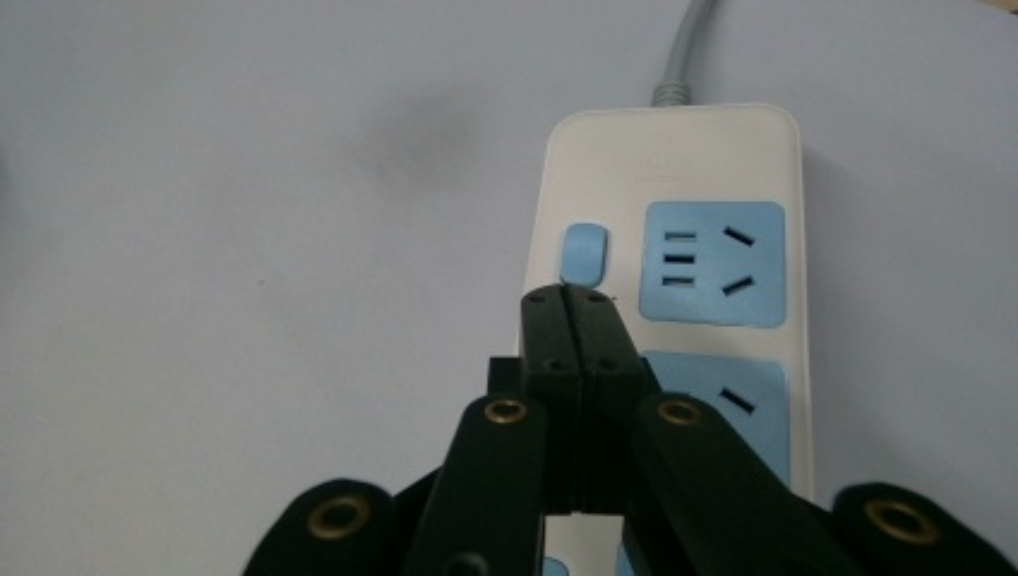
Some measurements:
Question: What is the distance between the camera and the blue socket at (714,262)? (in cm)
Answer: 13.1

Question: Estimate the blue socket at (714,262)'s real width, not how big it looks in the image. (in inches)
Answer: 1.3

